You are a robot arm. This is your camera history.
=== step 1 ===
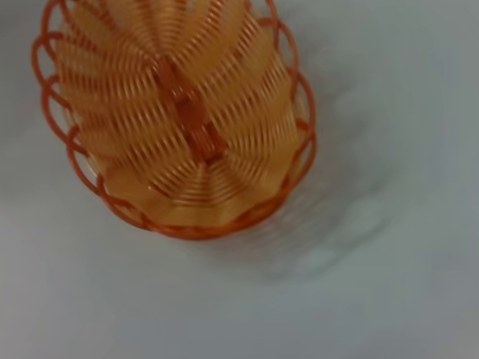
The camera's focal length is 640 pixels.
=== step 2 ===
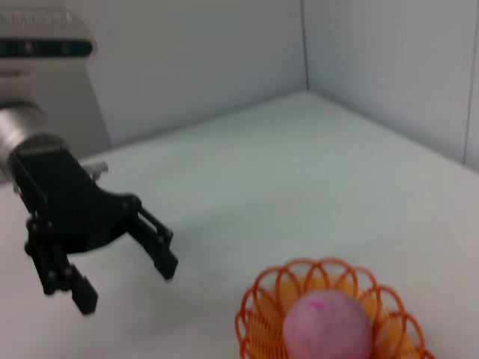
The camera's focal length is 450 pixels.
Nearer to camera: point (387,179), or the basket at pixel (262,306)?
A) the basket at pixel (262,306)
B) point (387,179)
A) the basket at pixel (262,306)

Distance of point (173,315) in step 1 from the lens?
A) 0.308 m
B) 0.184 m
A) 0.308 m

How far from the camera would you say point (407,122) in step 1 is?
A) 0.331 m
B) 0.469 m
A) 0.331 m

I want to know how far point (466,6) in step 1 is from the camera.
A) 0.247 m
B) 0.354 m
B) 0.354 m

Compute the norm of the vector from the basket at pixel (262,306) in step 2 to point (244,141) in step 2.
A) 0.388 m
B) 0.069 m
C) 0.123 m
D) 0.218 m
A) 0.388 m

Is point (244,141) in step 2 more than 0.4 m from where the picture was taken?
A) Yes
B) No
A) Yes

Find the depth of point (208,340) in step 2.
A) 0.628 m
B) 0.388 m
B) 0.388 m

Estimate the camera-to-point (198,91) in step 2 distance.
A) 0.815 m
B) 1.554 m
A) 0.815 m

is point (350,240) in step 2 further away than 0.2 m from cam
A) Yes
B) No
A) Yes

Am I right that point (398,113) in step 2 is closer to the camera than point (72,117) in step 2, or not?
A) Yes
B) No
A) Yes

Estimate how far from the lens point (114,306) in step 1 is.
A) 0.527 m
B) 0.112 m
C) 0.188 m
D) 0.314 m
D) 0.314 m

